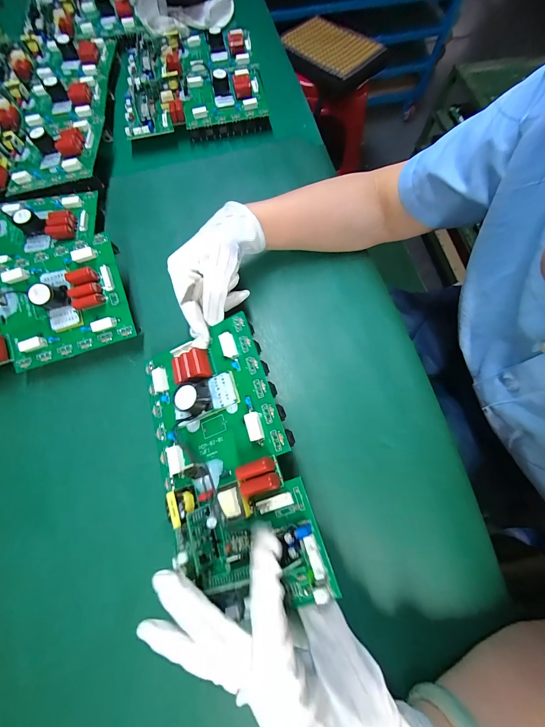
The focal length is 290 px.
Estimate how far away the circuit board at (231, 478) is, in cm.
24.7
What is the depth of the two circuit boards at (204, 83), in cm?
49.8
